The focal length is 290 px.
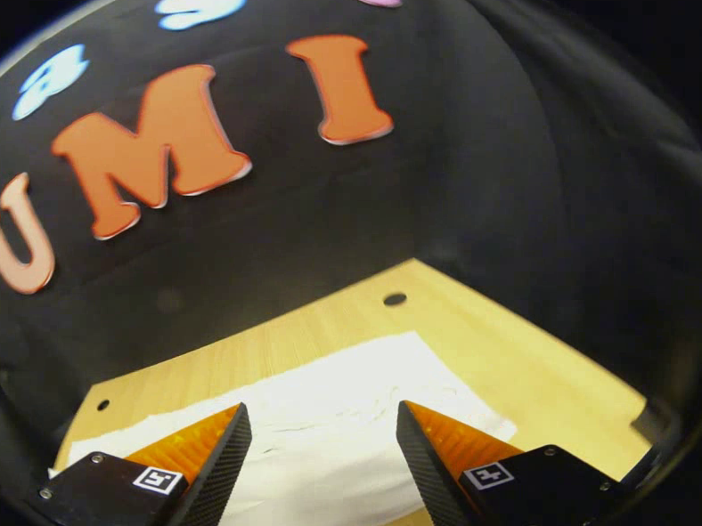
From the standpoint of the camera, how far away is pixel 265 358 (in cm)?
52.9

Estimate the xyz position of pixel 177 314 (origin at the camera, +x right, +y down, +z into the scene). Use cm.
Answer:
(-39.0, 12.8, 54.9)

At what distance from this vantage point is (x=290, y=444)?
0.30m

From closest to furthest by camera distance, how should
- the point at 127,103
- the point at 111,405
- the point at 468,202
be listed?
the point at 127,103 → the point at 111,405 → the point at 468,202

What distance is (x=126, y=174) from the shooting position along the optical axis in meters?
0.35

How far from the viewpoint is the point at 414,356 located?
1.408 feet

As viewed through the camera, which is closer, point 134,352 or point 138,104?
point 138,104

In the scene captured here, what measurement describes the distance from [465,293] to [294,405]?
0.43 m

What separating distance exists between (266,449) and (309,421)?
0.256ft

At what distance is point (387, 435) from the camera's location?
29.4cm

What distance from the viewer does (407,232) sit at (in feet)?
2.37

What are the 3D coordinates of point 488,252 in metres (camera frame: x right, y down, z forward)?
(0.405, -0.042, 0.771)

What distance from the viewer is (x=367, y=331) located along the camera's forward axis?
53.9 centimetres

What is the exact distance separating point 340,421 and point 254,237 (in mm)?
416

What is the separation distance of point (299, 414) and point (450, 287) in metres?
0.44

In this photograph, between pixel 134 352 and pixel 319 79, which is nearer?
pixel 319 79

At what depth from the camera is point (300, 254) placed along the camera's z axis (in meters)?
0.62
